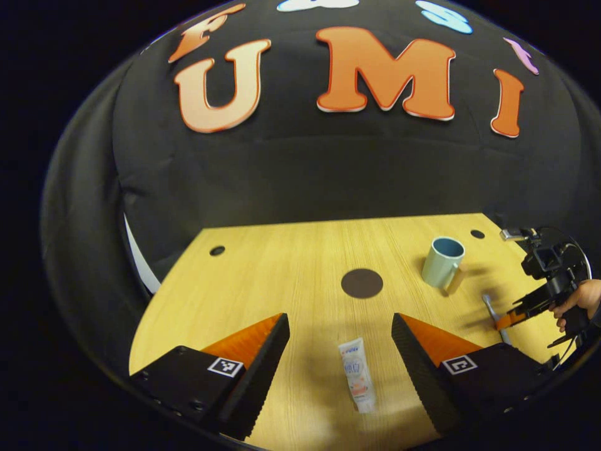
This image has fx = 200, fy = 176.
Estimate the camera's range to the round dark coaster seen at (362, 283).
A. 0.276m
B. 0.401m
B
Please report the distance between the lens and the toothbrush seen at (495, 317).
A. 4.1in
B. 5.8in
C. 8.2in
C
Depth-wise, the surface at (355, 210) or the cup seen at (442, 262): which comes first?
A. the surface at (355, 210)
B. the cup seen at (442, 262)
B
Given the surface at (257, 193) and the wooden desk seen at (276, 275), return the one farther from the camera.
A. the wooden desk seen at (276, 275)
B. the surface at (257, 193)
B
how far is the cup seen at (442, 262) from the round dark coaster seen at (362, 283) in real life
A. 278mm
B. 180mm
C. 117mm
B
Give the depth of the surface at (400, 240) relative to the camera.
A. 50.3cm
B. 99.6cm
A
